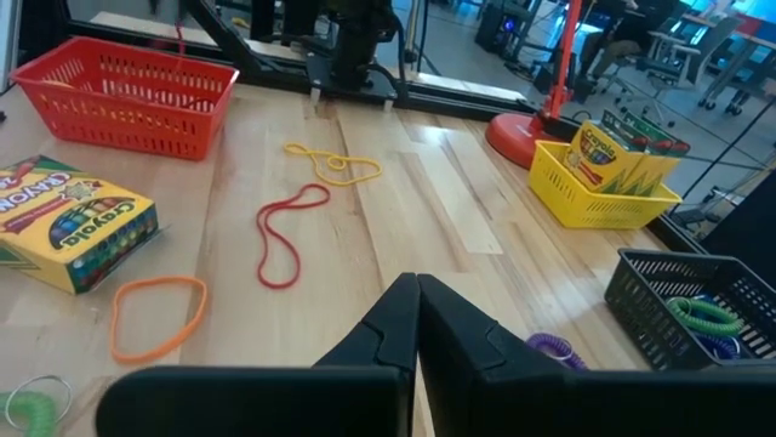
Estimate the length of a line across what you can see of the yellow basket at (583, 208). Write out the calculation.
True size ≈ 15.2 cm
Edge pixels: (532, 170), (650, 220)
Size in the image = √((650 − 532)² + (220 − 170)²) = 128 px
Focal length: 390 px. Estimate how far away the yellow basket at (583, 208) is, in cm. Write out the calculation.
Depth = focal length × true size ÷ size in the image = 390 × 15.2 ÷ 128 = 46.3 cm
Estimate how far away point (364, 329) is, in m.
0.072
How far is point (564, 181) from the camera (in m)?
0.440
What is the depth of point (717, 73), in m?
3.996
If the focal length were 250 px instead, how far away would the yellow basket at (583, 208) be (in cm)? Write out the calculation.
Depth = focal length × true size ÷ size in the image = 250 × 15.2 ÷ 128 = 29.7 cm
